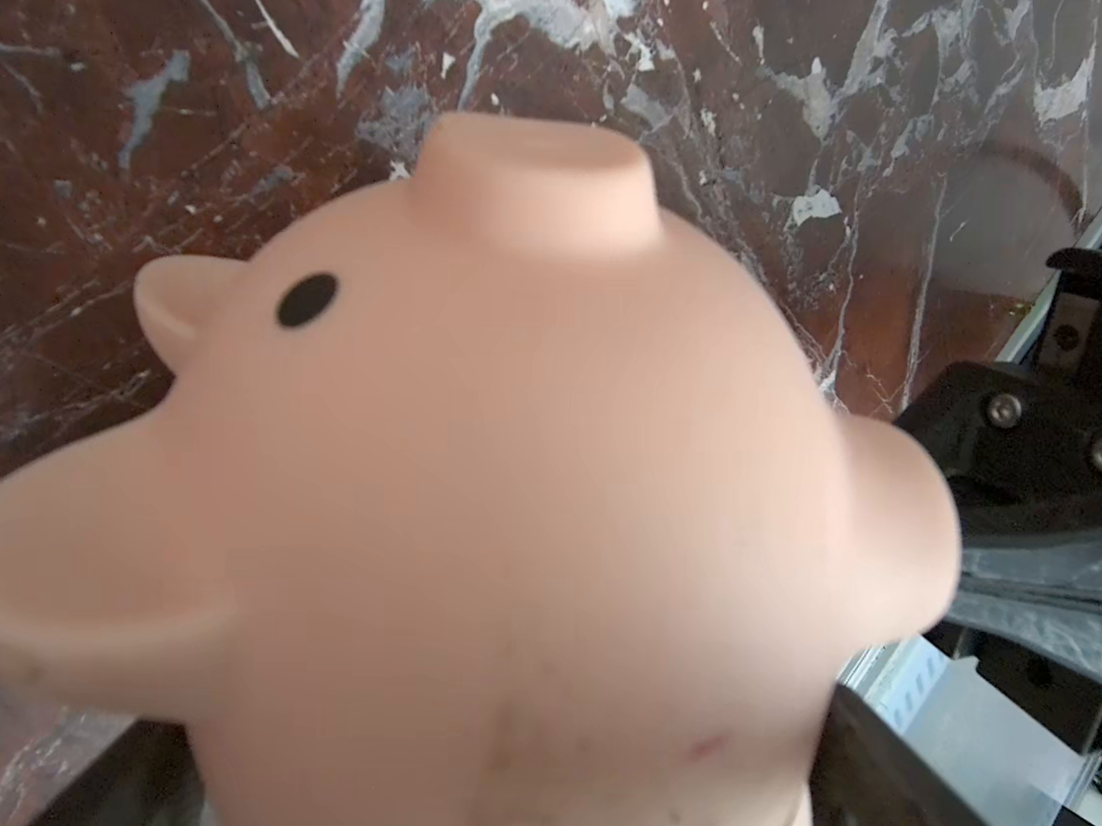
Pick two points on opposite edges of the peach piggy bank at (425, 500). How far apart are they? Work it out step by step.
Actual span ≈ 11.7 cm
Edge pixels: (141, 271), (800, 803)
Span in the image = sqrt((800 - 141)^2 + (803 - 271)^2) = 847 px
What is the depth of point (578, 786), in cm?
6.8
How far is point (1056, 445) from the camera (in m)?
0.137
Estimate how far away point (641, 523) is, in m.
0.065
